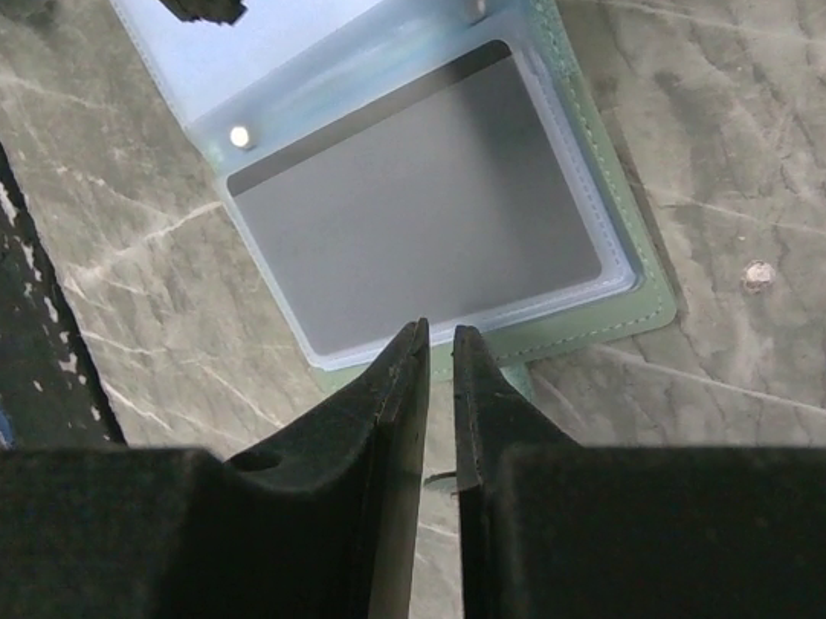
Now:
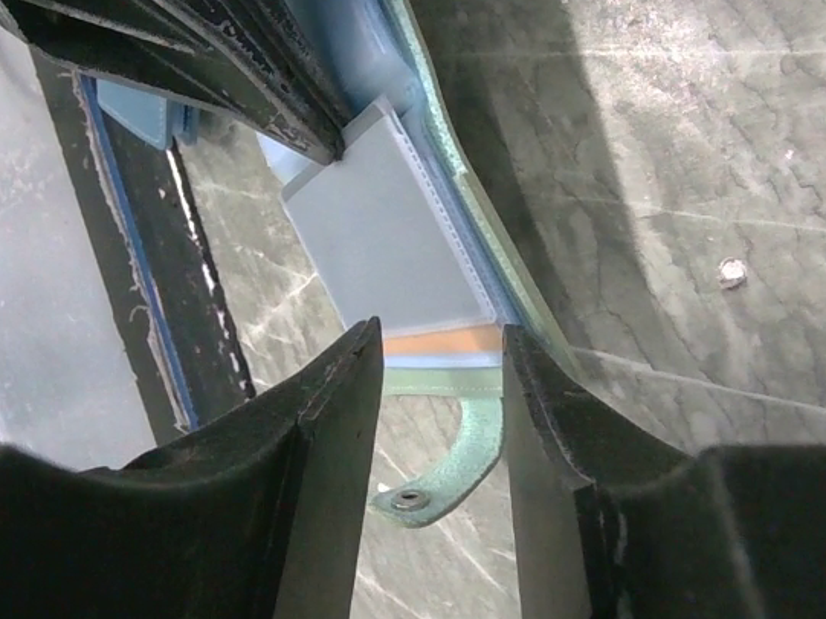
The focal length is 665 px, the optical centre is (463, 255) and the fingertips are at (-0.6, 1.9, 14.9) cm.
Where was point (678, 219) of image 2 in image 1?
[708, 213]
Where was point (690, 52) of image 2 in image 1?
[765, 31]
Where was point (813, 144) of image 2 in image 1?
out of view
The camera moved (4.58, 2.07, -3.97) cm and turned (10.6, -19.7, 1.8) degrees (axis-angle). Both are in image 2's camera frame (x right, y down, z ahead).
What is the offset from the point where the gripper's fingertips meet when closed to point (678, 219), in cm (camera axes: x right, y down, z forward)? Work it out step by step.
Same point in image 1: (708, 213)
Lens distortion: small
Corrected for the turn = (708, 213) rotated by (-10.6, 19.7, -1.8) degrees = (1022, 329)
Shift in x = 1022 - 678 = 344 px
Pixels from centre = 1022 - 463 = 559 px
Depth = (focal length * move right - pixels from centre * move ahead) / shift = (665 * 4.58 - 559 * (-3.97)) / 344 = (3045.7 - (-2219.23)) / 344 = 5264.93 / 344 = 15.3 cm
Right of the camera = (x - centre x) * depth / focal length = (678 - 463) * 15.3 / 665 = 4.9 cm
Down from the camera = (y - centre y) * depth / focal length = (219 - 255) * 15.3 / 665 = -0.8 cm
From the fingertips = (right, down, depth) - fingertips = (4.9, -0.8, 15.3) - (-0.6, 1.9, 14.9) = (5.5, -2.7, 0.4) cm
Would closing now pinch that exact spot? no
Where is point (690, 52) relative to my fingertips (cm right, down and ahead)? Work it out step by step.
Same point in image 1: (765, 31)
Lens distortion: small
Corrected for the turn = (765, 31) rotated by (-10.6, 19.7, -1.8) degrees = (1072, 109)
Shift in x = 1072 - 690 = 382 px
Pixels from centre = 1072 - 463 = 609 px
Depth = (focal length * move right - pixels from centre * move ahead) / shift = (665 * 4.58 - 609 * (-3.97)) / 382 = (3045.7 - (-2417.73)) / 382 = 5463.43 / 382 = 14.3 cm
Right of the camera = (x - centre x) * depth / focal length = (690 - 463) * 14.3 / 665 = 4.9 cm
Down from the camera = (y - centre y) * depth / focal length = (52 - 255) * 14.3 / 665 = -4.4 cm
From the fingertips = (right, down, depth) - fingertips = (4.9, -4.4, 14.3) - (-0.6, 1.9, 14.9) = (5.5, -6.3, -0.6) cm
Would closing now pinch that exact spot? no
